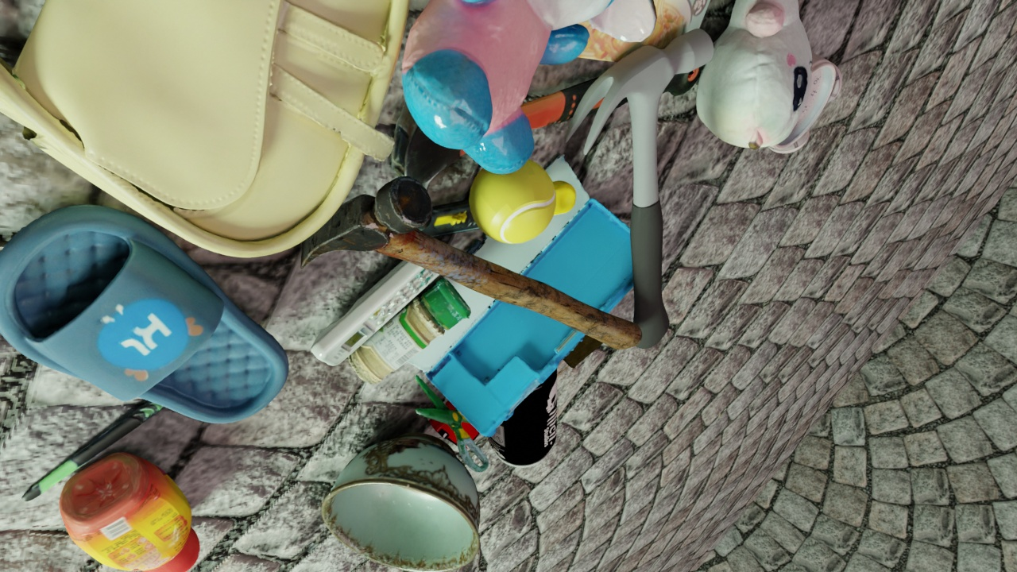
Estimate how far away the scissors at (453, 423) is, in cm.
73.5
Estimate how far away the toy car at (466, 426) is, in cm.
81.6
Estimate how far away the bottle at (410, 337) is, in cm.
63.1
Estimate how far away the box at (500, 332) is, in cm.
68.4
